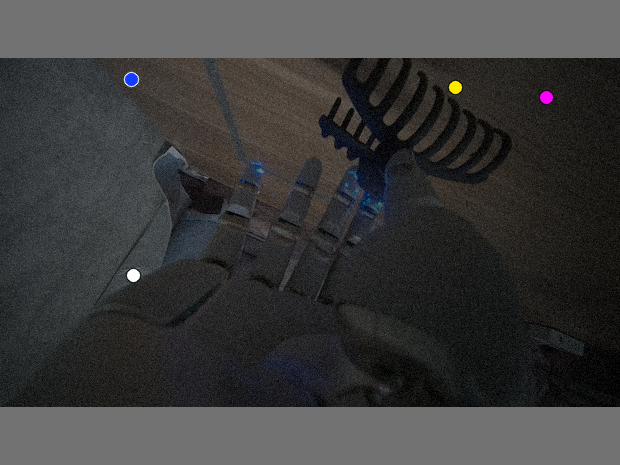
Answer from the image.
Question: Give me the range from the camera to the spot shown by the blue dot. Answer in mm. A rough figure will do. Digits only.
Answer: 350

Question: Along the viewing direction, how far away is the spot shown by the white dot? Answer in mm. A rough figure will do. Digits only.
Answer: 568

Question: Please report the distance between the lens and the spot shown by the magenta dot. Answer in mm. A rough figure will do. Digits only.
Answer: 158

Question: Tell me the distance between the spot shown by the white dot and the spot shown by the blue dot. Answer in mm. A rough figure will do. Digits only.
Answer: 434

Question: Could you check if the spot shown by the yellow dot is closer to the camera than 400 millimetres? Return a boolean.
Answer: true

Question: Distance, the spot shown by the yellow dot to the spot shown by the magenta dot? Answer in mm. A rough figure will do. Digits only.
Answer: 61

